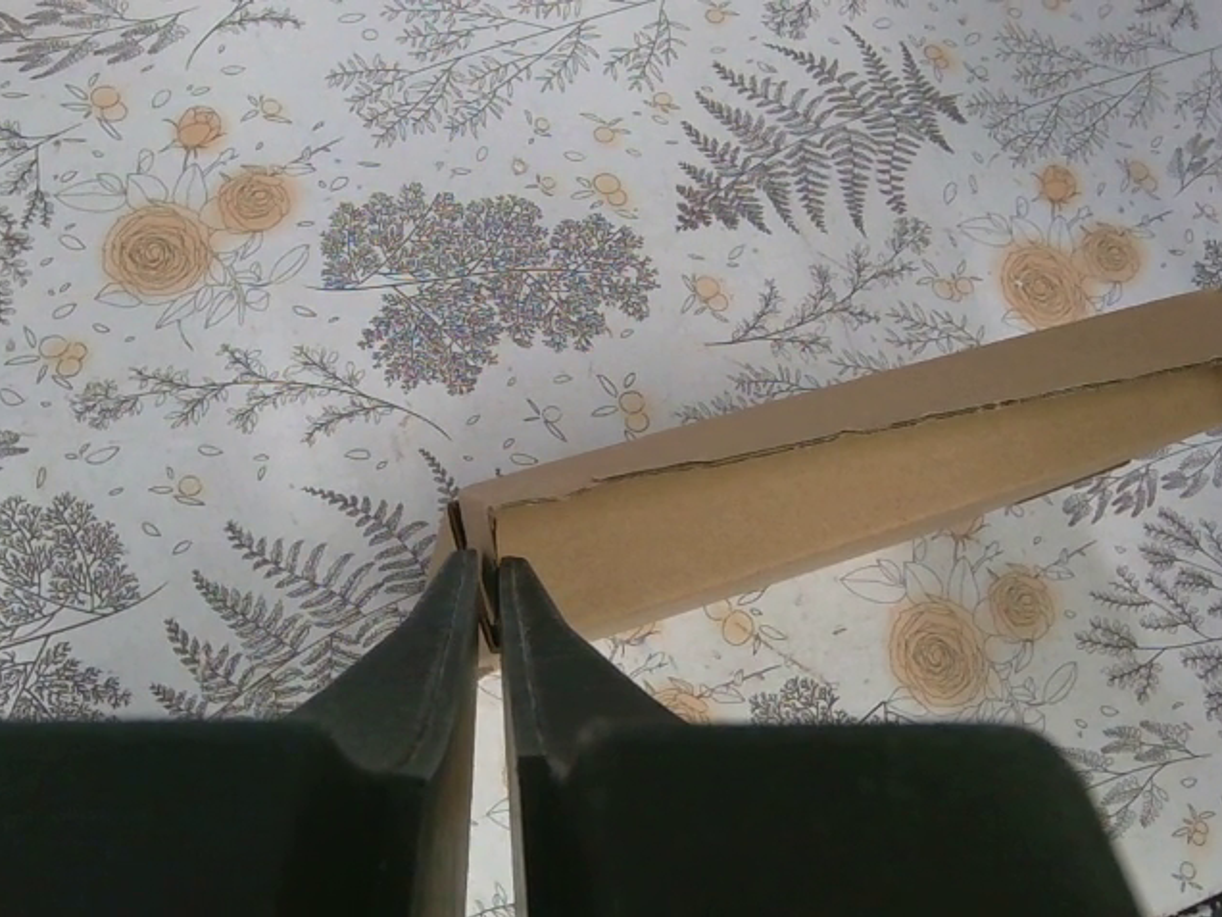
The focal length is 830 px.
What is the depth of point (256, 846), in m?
0.04
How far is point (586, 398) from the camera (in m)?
0.31
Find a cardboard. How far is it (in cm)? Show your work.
Pixel: (736, 500)
Edge pixels: (863, 379), (908, 536)
Size in pixels = sqrt((908 - 863)^2 + (536 - 379)^2) = 163 px
Real size: about 3.5 cm
Distance from the camera = focal length * real size / size in pixels = 830 * 3.5 / 163 = 17.8 cm
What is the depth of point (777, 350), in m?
0.33
